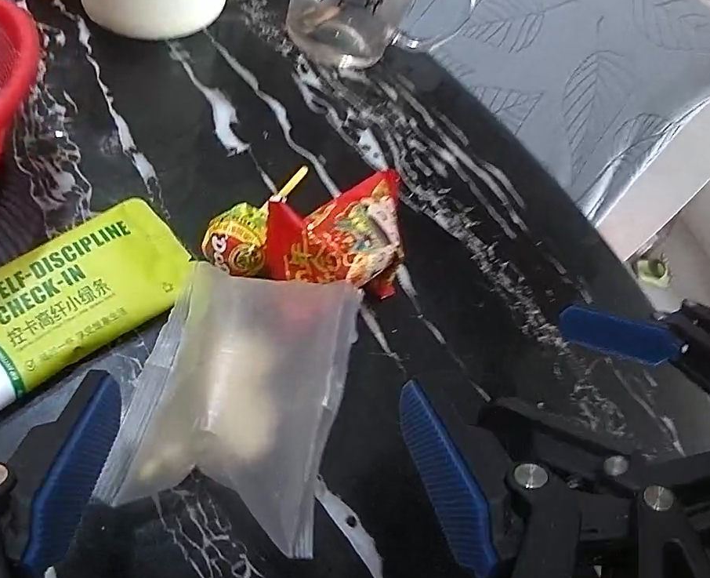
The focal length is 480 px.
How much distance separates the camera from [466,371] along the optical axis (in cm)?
20.8

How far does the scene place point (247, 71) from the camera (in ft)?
0.85

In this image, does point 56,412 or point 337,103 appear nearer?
point 56,412

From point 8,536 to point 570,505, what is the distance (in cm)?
9.4

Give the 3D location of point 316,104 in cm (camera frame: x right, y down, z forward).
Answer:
(-2.0, -10.7, 26.5)

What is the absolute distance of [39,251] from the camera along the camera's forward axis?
15.1 centimetres

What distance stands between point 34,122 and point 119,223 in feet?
0.28

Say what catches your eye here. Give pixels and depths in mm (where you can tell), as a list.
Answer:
- small lollipop (237, 247): 169 mm
- black white-veined marble tabletop (478, 207): 270 mm
- clear zip-top plastic bag (250, 390)

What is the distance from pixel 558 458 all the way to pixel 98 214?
19.0 centimetres

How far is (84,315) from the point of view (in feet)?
0.48

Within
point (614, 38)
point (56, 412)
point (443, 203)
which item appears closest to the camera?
point (56, 412)

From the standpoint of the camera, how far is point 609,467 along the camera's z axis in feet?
0.36

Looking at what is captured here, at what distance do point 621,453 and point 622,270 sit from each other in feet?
0.75

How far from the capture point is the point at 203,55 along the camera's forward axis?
0.837 ft

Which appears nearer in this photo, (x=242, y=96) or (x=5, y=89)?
(x=5, y=89)

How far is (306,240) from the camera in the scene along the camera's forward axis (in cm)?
16.2

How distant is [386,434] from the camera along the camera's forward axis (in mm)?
178

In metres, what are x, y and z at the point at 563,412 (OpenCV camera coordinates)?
(0.105, 0.061, 0.218)
